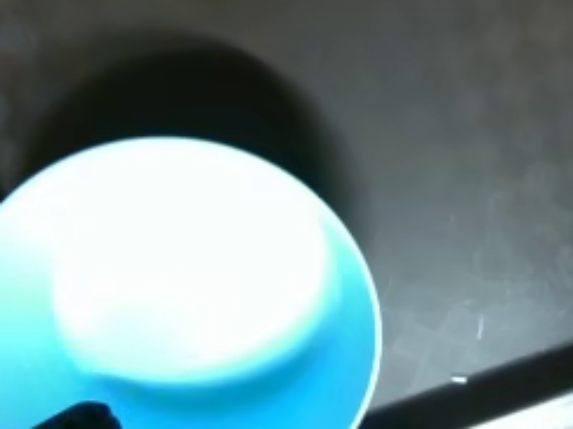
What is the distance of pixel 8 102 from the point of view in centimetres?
27.2

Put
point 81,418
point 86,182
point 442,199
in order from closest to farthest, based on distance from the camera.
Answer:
1. point 81,418
2. point 86,182
3. point 442,199

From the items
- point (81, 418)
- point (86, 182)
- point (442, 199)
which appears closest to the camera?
point (81, 418)

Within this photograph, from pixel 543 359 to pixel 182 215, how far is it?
14.0cm

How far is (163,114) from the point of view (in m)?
0.269

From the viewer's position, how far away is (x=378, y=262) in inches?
10.81

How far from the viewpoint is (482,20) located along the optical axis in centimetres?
25.3

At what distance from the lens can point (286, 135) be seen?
267 mm

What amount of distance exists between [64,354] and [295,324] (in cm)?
7.5

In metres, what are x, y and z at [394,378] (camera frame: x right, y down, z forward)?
(0.040, 0.060, 0.284)

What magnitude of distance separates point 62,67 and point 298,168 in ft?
0.267

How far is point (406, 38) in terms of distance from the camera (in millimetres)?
256

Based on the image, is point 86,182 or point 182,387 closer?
point 86,182

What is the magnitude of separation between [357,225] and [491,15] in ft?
0.285

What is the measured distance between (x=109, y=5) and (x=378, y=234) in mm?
115

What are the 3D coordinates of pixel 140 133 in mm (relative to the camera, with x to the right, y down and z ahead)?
(-46, -27, 271)

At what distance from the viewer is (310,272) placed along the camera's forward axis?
10.61 inches

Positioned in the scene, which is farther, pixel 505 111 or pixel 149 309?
pixel 149 309

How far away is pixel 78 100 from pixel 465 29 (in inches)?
5.09

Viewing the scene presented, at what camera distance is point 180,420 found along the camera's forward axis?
28.1 cm

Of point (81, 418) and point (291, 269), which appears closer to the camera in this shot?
point (81, 418)

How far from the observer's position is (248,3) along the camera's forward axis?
0.848ft

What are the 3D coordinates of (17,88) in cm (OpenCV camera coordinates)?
(-8.3, -4.1, 27.1)
